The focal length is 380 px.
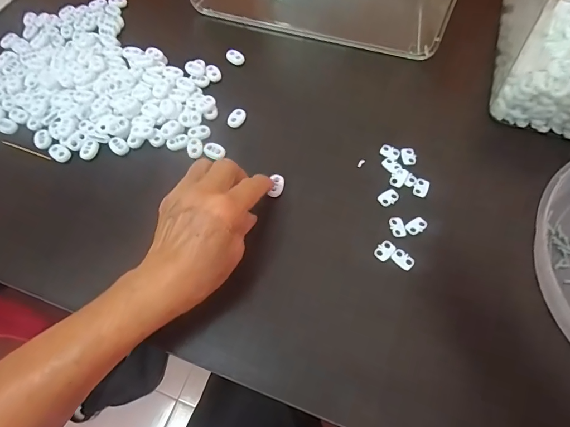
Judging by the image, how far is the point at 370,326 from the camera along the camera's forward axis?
0.59 meters

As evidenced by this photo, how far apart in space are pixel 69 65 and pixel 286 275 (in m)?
0.40

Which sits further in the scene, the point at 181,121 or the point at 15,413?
the point at 181,121

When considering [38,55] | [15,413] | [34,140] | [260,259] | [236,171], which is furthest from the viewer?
[260,259]

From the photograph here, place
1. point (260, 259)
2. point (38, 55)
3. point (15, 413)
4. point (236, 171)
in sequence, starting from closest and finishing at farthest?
point (15, 413), point (236, 171), point (38, 55), point (260, 259)

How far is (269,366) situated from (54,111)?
455 mm

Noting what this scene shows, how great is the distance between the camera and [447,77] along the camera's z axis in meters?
0.45

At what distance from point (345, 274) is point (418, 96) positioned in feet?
0.94

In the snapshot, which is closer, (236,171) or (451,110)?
(236,171)

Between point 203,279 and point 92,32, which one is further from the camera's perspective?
point 92,32

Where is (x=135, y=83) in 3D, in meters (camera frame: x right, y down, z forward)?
(-0.159, -0.138, 0.398)

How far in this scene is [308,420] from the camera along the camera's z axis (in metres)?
0.45

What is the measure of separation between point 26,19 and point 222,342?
501mm

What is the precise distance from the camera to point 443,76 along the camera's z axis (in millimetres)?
456

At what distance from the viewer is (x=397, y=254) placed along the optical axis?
321 mm

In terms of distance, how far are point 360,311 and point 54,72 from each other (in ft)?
1.69

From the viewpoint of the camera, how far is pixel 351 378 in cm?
58.2

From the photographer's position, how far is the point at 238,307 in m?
0.59

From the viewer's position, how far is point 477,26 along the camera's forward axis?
0.41 meters

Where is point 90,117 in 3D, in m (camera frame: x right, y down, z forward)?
(-0.198, -0.097, 0.381)

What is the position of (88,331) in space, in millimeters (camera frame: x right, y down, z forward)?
(-126, 76, 240)

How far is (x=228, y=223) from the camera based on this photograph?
0.26 metres

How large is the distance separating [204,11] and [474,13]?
313 millimetres
